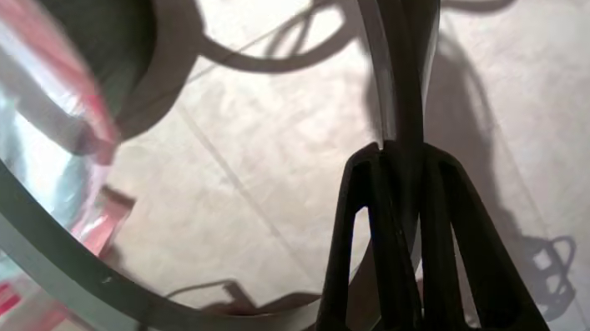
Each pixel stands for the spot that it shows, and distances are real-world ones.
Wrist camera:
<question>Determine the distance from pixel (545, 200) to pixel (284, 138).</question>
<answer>It comes to 34 centimetres.</answer>
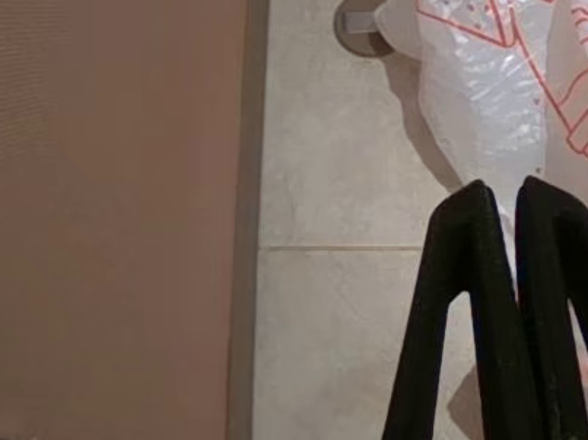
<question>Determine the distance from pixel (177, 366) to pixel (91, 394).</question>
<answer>It comes to 11 centimetres.</answer>
